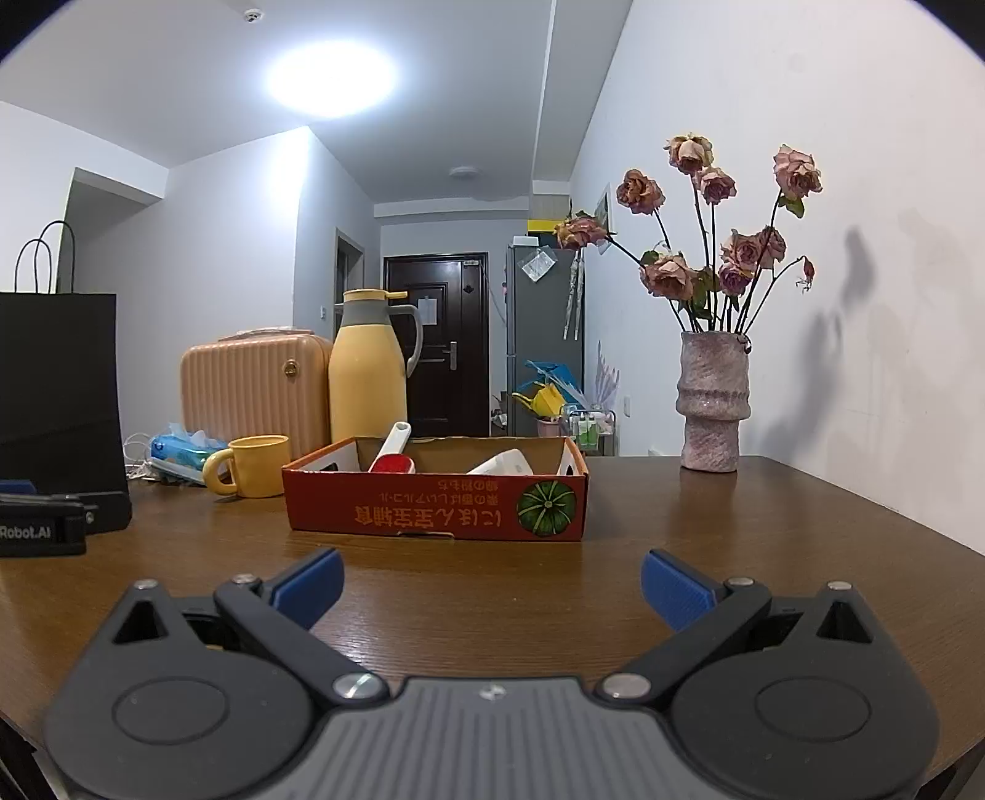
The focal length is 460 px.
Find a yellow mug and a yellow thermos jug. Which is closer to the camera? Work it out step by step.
Yellow mug: at (254, 460), depth ≈ 58.7 cm
Yellow thermos jug: at (367, 376), depth ≈ 74.2 cm
Depths: 58.7 < 74.2
Closer to the camera: yellow mug
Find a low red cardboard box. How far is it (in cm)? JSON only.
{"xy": [330, 490], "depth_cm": 46.5}
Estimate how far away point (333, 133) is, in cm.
276.4
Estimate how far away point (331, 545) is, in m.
0.446
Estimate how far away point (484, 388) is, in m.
5.023
